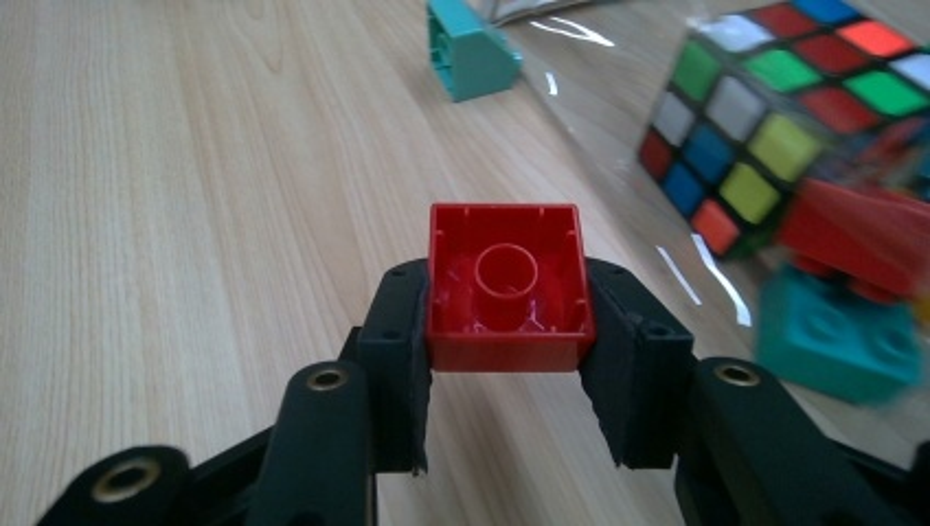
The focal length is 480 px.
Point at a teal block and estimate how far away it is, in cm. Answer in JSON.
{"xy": [838, 345], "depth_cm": 12.7}
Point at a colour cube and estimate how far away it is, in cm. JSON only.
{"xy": [795, 97], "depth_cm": 12.5}
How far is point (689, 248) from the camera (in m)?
0.168
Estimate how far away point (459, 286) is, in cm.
9.5
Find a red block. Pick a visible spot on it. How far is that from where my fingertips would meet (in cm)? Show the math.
Where the fingertips would meet: at (501, 291), depth ≈ 11.2 cm
Red block: at (507, 312), depth ≈ 8.8 cm
Forward = object depth - fingertip depth = 8.8 - 11.2 = -2.4 cm
Right of the fingertips ≈ -0.1 cm
Down from the fingertips ≈ 0.2 cm
Straight-line distance = √(forward² + right² + down²) = √((-2.4)² + (-0.1)² + 0.2²) = 2.4 cm
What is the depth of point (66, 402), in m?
0.138
